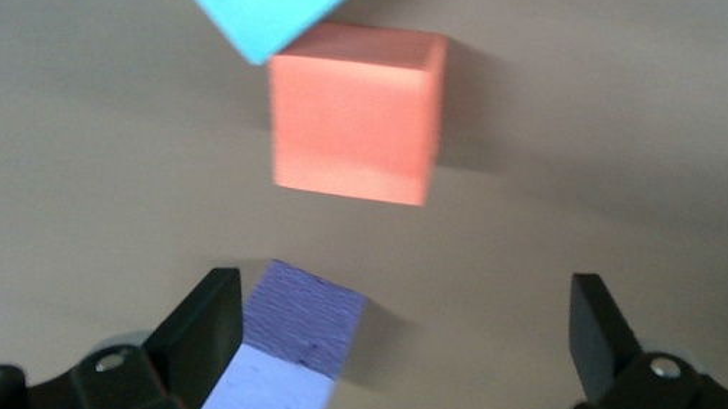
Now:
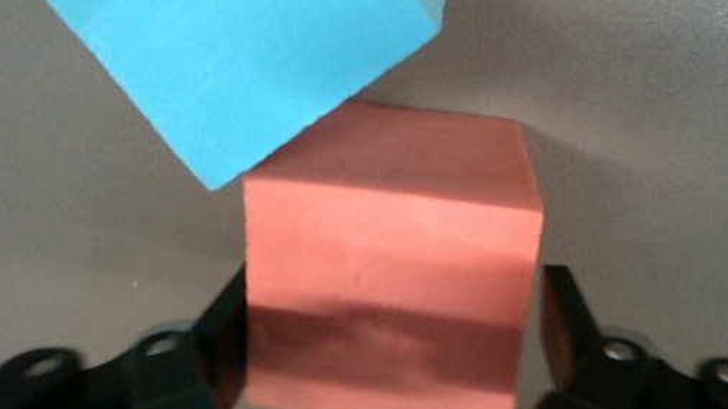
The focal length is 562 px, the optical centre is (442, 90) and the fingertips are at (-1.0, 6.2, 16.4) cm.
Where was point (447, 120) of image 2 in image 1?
[397, 33]
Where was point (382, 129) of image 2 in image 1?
[356, 36]
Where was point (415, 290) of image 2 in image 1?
[361, 116]
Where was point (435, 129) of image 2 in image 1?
[388, 37]
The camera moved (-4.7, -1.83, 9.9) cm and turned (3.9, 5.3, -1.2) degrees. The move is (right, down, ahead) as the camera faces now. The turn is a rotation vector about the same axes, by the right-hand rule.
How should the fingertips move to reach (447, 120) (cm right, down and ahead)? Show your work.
In image 1: (397, 33)
Lens distortion: small
Without the rotation = (397, 33) rotated by (-3.9, -5.3, 1.2) degrees = (345, 70)
Disparity in x = 345 − 447 = -102 px
Pixels from centre = 345 − 442 = -97 px
Depth = (focal length × move right − pixels from centre × move ahead) ÷ disparity = (562 × (-4.7) − (-97) × 9.9) ÷ (-102) = (-2641.4 − (-960.3)) ÷ (-102) = -1681.1 ÷ (-102) = 16.5 cm
Right of the camera = (x − centre x) × depth ÷ focal length = (447 − 442) × 16.5 ÷ 562 = 0.1 cm
Down from the camera = (y − centre y) × depth ÷ focal length = (120 − 90) × 16.5 ÷ 562 = 0.9 cm
From the fingertips = (right, down, depth) − fingertips = (0.1, 0.9, 16.5) − (-1.0, 6.2, 16.4) = (1.1, -5.3, 0.1) cm
If I closed now, would that point be between the fingertips? no
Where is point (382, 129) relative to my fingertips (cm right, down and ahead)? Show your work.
In image 1: (356, 36)
Lens distortion: small
Without the rotation = (356, 36) rotated by (-3.9, -5.3, 1.2) degrees = (303, 71)
Disparity in x = 303 − 382 = -79 px
Pixels from centre = 303 − 442 = -139 px
Depth = (focal length × move right − pixels from centre × move ahead) ÷ disparity = (562 × (-4.7) − (-139) × 9.9) ÷ (-79) = (-2641.4 − (-1376.1)) ÷ (-79) = -1265.3 ÷ (-79) = 16.0 cm
Right of the camera = (x − centre x) × depth ÷ focal length = (382 − 442) × 16.0 ÷ 562 = -1.7 cm
Down from the camera = (y − centre y) × depth ÷ focal length = (129 − 90) × 16.0 ÷ 562 = 1.1 cm
From the fingertips = (right, down, depth) − fingertips = (-1.7, 1.1, 16.0) − (-1.0, 6.2, 16.4) = (-0.7, -5.1, -0.4) cm
If I closed now, would that point be between the fingertips? no
